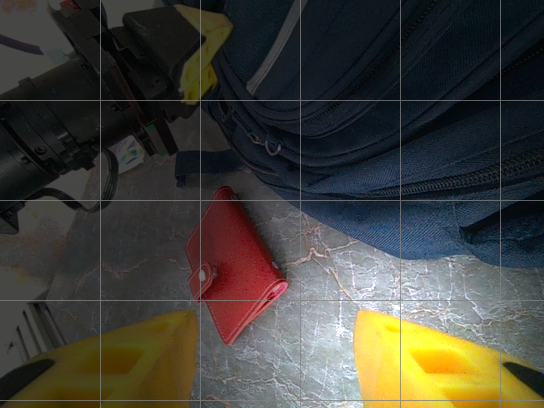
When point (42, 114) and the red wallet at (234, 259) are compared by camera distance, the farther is the red wallet at (234, 259).
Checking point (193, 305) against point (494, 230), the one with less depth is point (494, 230).
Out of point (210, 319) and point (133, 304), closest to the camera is point (210, 319).
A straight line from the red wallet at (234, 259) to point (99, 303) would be 25.5 cm long.
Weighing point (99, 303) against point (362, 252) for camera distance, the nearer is point (362, 252).
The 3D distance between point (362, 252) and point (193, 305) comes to 16.6 cm.
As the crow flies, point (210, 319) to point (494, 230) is 21.7 cm.
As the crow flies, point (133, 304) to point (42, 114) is 23.2 cm.
